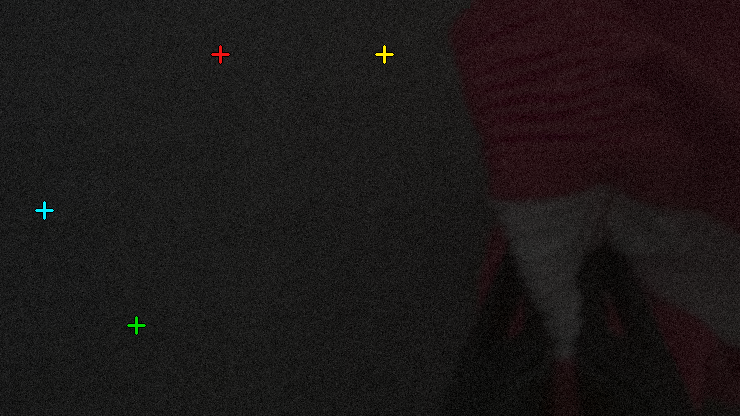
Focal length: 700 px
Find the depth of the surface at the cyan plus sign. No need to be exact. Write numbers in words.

fourteen centimetres

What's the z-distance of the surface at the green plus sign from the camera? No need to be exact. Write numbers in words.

fourteen centimetres

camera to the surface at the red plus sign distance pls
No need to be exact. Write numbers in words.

sixteen centimetres

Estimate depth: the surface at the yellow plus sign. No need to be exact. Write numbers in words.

seventeen centimetres

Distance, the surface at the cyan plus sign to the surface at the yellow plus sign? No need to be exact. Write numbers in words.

seven centimetres

